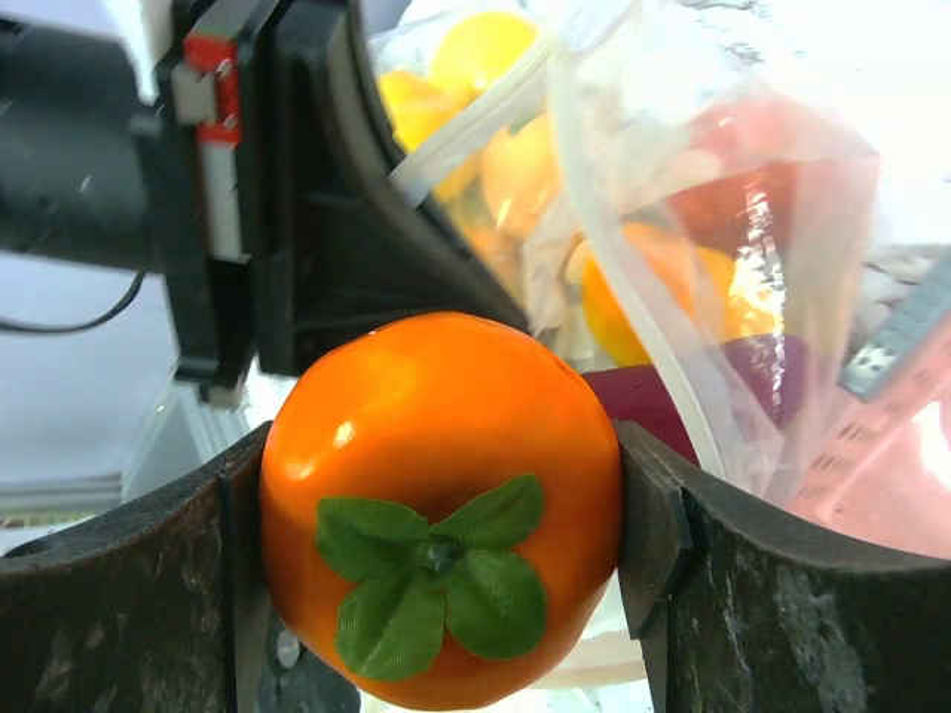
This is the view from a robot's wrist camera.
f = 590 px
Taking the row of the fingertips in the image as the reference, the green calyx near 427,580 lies below it.
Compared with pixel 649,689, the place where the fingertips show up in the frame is higher.
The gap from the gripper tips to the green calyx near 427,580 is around 6 centimetres.
